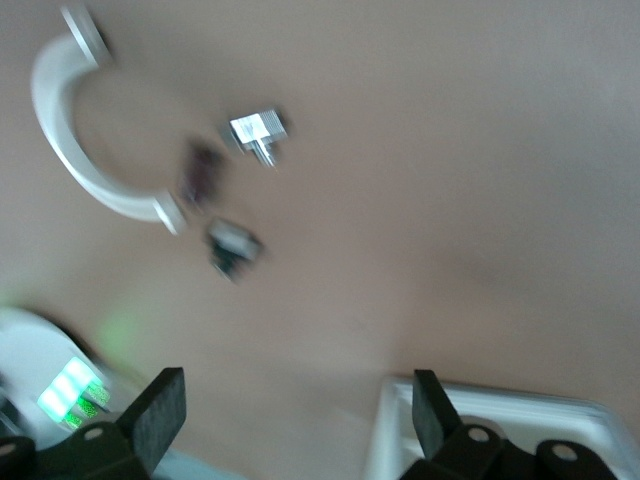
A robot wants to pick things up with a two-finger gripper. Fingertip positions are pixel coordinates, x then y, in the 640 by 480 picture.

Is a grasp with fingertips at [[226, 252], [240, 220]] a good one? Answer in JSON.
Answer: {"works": true}

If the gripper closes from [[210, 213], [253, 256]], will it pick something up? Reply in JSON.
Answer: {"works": true}

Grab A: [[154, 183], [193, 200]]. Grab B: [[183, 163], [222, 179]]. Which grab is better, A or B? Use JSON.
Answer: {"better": "B", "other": "finger_hits_object"}

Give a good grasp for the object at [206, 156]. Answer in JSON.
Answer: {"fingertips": [[183, 161], [223, 179]]}

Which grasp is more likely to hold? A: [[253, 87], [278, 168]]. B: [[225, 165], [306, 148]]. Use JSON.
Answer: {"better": "A", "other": "slips"}

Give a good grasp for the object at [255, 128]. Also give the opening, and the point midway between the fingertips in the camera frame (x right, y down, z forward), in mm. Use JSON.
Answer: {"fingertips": [[248, 100], [269, 160]], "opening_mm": 58, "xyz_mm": [-60, -105, 362]}

